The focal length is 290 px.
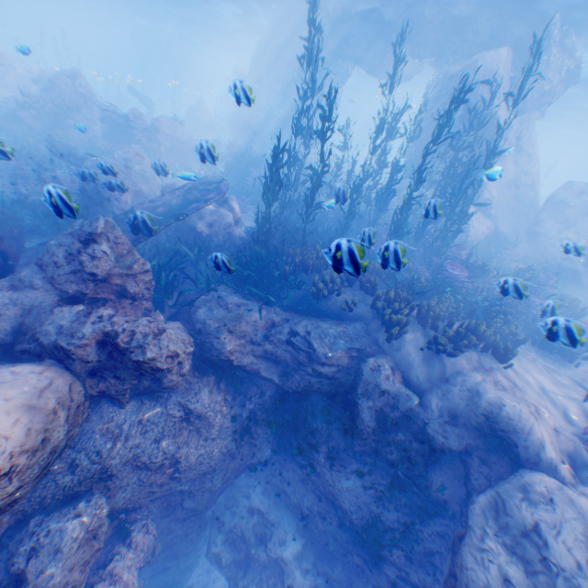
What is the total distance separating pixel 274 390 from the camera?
29.2ft

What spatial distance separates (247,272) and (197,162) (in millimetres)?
14889

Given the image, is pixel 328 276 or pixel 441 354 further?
pixel 328 276

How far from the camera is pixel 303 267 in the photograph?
993cm

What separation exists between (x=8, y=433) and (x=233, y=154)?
21535 mm

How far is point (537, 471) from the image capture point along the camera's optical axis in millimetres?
5523

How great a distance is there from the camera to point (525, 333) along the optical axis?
35.7ft

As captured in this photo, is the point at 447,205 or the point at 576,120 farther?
the point at 576,120

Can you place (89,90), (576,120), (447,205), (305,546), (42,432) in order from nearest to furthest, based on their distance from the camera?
(42,432) → (305,546) → (447,205) → (89,90) → (576,120)

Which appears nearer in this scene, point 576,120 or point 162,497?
point 162,497

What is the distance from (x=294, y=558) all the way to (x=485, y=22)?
26.5m

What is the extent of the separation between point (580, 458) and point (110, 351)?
9641 mm

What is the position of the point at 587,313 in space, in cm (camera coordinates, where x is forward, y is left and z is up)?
(1304, -1302, -88)

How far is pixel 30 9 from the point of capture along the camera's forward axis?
57.9 meters

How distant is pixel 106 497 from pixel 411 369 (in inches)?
280

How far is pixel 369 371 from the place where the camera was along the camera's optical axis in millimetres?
7355

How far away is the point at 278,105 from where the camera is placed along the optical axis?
92.5 ft

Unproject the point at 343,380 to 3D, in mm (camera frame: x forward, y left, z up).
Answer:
(7887, -1319, -2329)

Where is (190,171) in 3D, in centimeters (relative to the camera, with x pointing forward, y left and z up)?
(1858, 653, 775)

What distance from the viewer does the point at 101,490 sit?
18.8 ft

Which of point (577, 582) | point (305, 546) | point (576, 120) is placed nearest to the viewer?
point (577, 582)

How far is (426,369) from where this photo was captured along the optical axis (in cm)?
771

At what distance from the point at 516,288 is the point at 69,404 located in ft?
29.3
